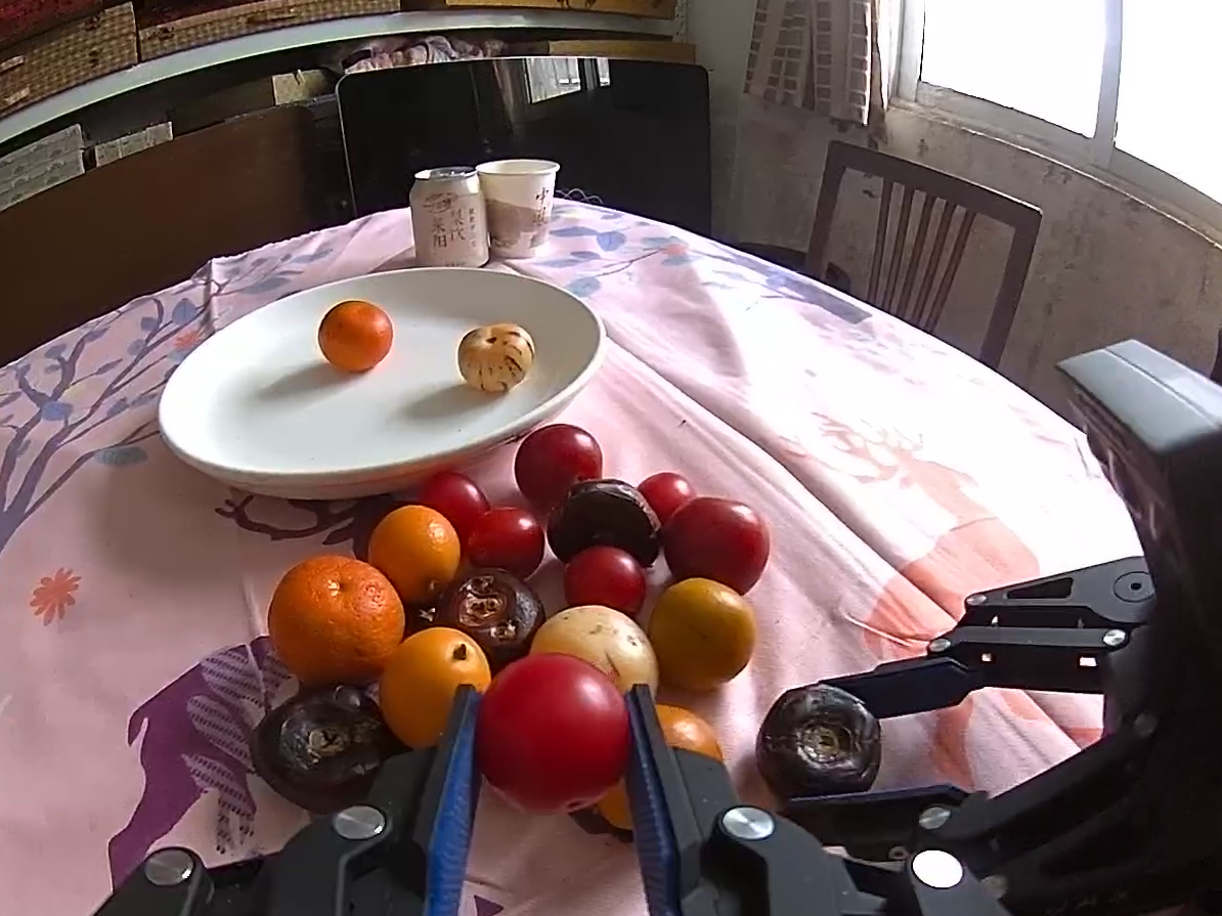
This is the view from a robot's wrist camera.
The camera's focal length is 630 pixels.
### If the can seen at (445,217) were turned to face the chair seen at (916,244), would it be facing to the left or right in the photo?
Right.

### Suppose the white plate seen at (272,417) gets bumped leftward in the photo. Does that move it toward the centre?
No.

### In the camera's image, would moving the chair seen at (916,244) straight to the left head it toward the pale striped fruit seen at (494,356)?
Yes.

